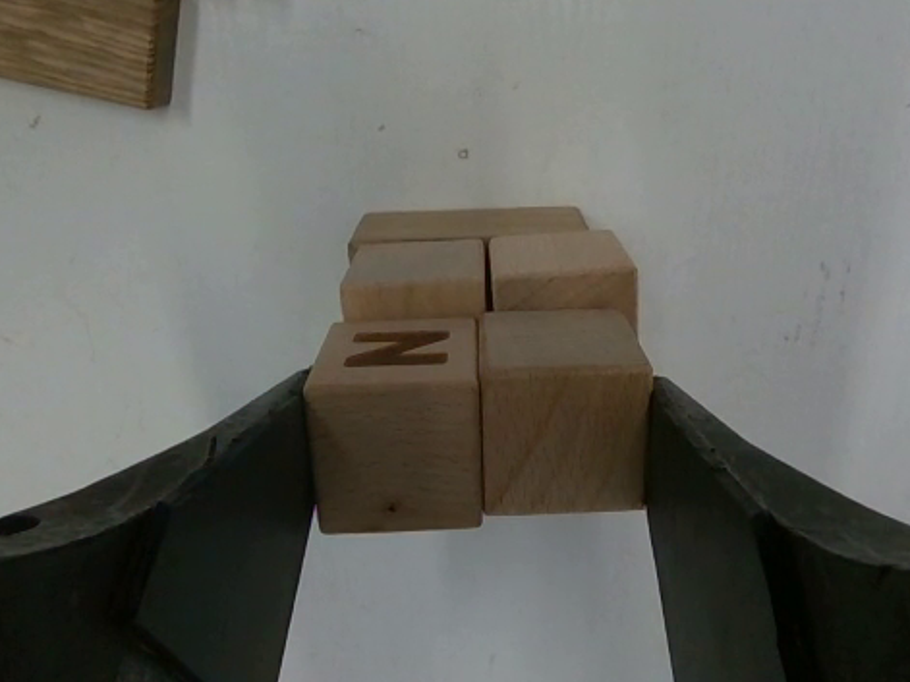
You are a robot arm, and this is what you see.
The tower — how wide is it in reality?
Just about 0.058 metres.
